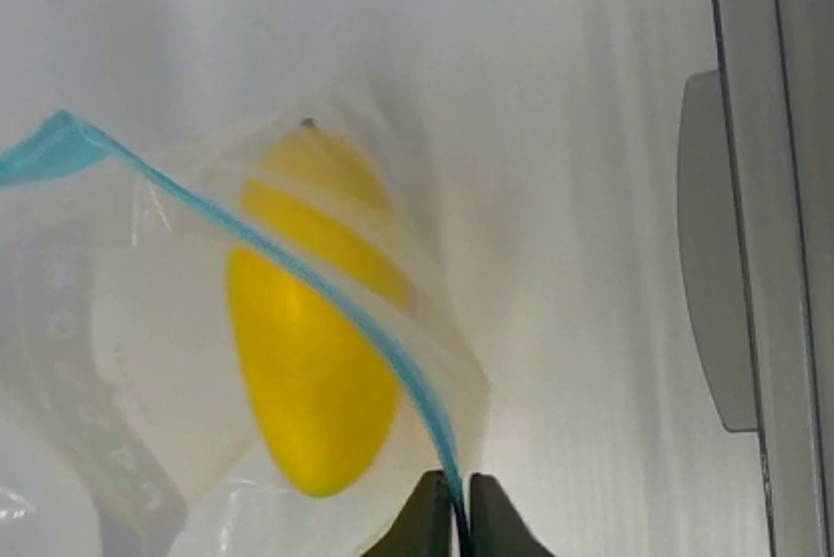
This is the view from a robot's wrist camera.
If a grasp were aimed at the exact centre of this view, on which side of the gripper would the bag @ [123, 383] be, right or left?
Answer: left
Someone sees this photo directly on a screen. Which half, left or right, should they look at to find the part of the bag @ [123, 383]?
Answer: left
